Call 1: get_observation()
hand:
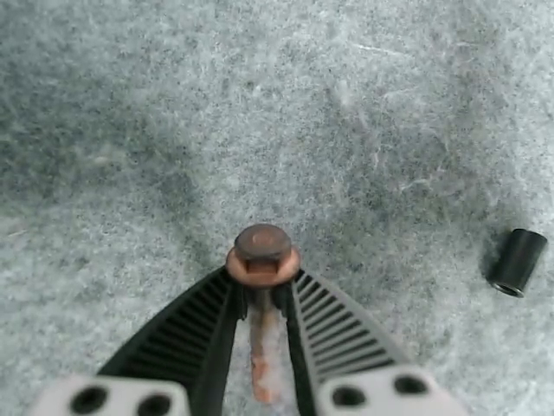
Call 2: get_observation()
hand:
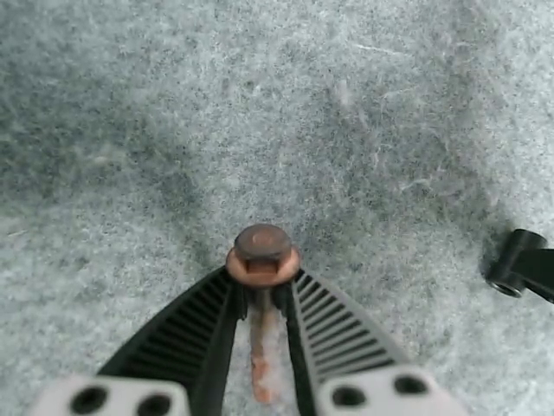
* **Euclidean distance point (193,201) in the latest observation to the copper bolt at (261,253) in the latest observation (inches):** 3
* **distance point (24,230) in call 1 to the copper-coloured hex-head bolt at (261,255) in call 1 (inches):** 4
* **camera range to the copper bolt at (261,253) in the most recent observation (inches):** 4
